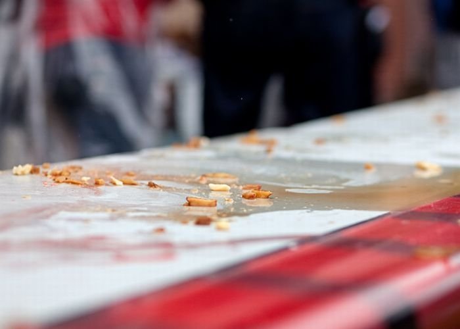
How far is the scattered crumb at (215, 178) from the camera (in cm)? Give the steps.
Edge pixels: (198, 178), (238, 179)
Actual size ≈ 2.4 cm
Apparent size = √((238 - 198)² + (179 - 178)²) = 40 px
Focal length ≈ 2800 px
Distance from the camera = focal length × actual size / apparent size = 2800 × 2.4 / 40 = 168.0 cm
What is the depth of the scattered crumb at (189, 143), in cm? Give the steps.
Edge pixels: (173, 144), (207, 144)
Actual size ≈ 2.4 cm
Apparent size = 207 - 173 = 34 px
Distance from the camera = focal length × actual size / apparent size = 2800 × 2.4 / 34 = 197.6 cm
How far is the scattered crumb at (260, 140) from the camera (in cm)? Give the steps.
Edge pixels: (240, 138), (277, 143)
Actual size ≈ 2.6 cm
Apparent size = √((277 - 240)² + (143 - 138)²) = 37 px
Distance from the camera = focal length × actual size / apparent size = 2800 × 2.6 / 37 = 196.8 cm
